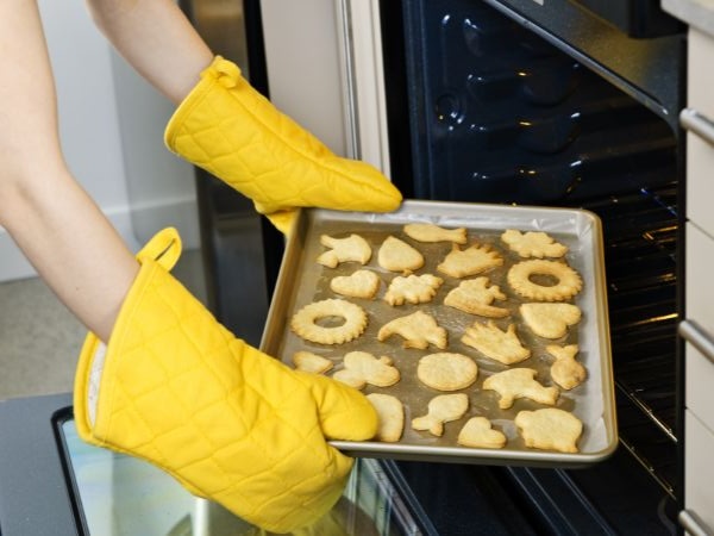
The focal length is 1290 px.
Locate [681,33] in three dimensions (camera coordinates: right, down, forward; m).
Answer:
(0.22, -0.16, 0.87)

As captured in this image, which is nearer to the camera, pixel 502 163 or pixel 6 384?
pixel 502 163

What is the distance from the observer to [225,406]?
1003 mm

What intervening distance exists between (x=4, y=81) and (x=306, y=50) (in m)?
0.67

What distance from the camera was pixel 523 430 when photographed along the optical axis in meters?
1.08

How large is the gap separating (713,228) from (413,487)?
1.86ft

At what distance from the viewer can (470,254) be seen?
131cm

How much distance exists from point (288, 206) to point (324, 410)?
371mm

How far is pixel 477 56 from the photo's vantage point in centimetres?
139

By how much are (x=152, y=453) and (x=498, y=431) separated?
285 mm

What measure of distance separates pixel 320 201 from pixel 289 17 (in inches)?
11.5

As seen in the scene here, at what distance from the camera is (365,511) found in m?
1.33

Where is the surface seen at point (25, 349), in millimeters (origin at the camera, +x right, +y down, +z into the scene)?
(-604, 149, 2357)

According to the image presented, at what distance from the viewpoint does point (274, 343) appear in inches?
47.9

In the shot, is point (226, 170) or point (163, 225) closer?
point (226, 170)

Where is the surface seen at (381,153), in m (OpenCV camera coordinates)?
(0.03, -0.13, 1.50)

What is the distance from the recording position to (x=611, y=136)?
137 cm

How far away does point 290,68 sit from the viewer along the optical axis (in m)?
1.57

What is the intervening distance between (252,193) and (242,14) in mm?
286

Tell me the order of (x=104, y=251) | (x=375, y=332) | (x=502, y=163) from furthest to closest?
(x=502, y=163) → (x=375, y=332) → (x=104, y=251)

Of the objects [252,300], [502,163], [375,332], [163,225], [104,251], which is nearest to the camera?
[104,251]

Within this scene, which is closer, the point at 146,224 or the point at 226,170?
the point at 226,170

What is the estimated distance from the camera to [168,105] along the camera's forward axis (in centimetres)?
195
